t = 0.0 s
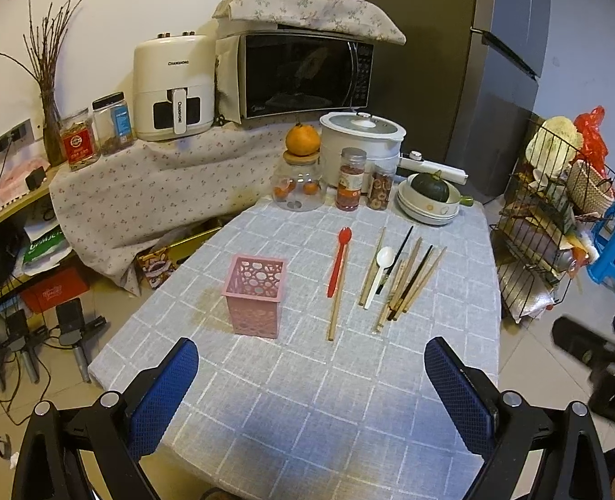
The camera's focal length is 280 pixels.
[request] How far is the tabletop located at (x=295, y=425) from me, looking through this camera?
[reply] 30.6 cm
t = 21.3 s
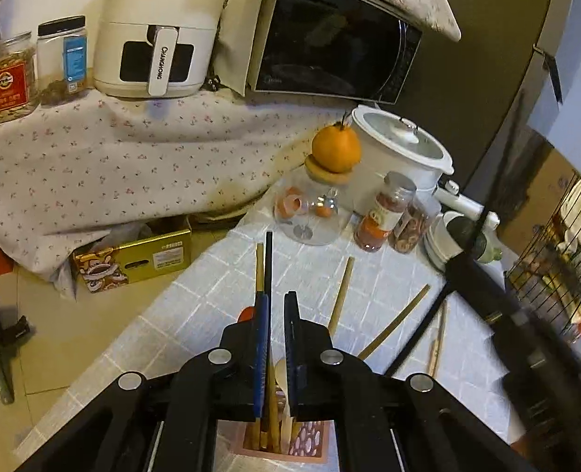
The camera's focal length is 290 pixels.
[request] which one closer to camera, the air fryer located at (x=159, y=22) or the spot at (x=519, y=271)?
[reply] the air fryer located at (x=159, y=22)
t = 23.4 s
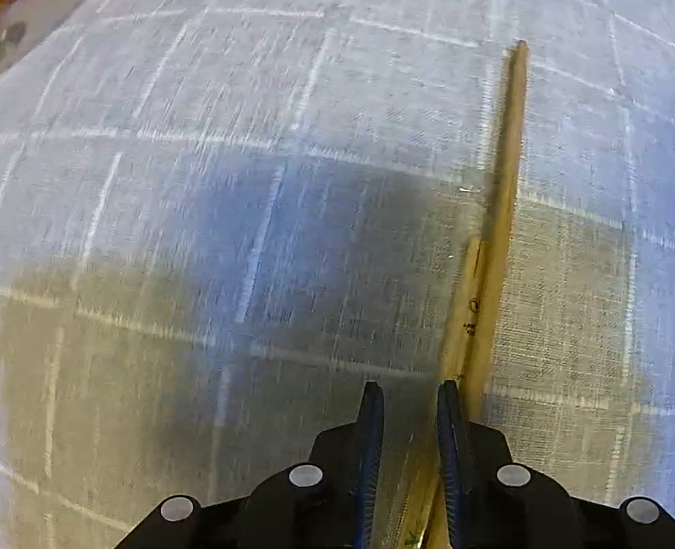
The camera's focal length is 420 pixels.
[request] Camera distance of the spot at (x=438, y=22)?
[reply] 16.3 cm
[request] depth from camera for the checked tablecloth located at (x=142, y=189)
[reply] 14.5 cm
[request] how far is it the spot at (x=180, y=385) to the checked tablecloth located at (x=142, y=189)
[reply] 7.2 cm
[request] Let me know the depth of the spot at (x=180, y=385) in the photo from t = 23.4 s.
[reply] 12.8 cm
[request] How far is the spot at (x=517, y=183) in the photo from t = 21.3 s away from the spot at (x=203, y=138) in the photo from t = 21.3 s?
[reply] 146.1 cm
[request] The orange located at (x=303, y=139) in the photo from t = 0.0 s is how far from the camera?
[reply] 58.3 cm
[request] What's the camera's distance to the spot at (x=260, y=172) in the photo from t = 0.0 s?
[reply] 84.8 cm
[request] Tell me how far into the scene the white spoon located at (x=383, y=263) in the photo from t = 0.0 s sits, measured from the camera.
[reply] 53.5 cm
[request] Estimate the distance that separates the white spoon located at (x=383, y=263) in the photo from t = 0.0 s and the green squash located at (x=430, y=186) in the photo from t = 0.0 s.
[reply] 24.5 cm
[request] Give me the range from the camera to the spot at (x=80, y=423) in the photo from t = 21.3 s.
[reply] 4.6 cm
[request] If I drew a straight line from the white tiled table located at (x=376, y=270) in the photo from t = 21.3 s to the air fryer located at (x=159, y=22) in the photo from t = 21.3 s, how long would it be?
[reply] 57.3 cm
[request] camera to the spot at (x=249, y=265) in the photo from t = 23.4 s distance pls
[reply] 13.7 cm
